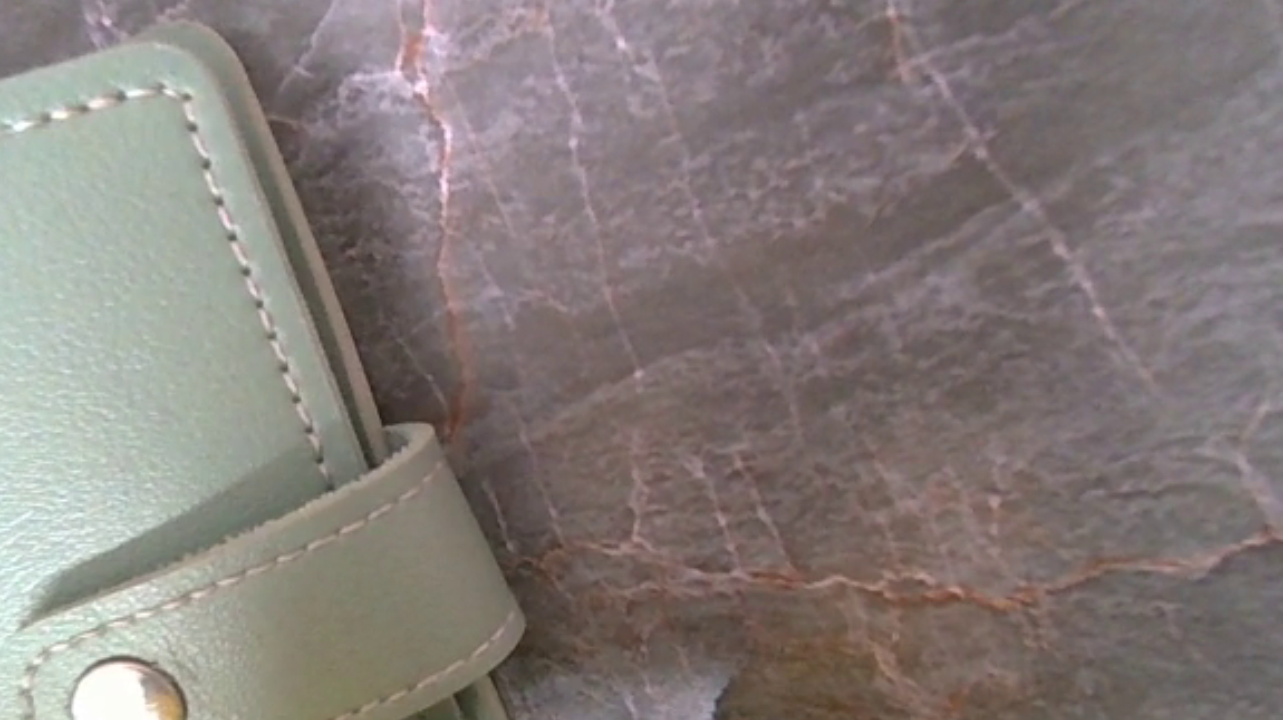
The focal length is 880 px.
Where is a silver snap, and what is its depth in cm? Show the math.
Location: (126, 707)
Edge pixels: (70, 708), (186, 708)
Size in the image = 186 - 70 = 116 px
Actual size ≈ 1.2 cm
Distance from the camera = focal length * actual size / size in the image = 880 * 1.2 / 116 = 9.1 cm
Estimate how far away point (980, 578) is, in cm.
7.6
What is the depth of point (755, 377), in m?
0.076
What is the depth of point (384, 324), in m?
0.086
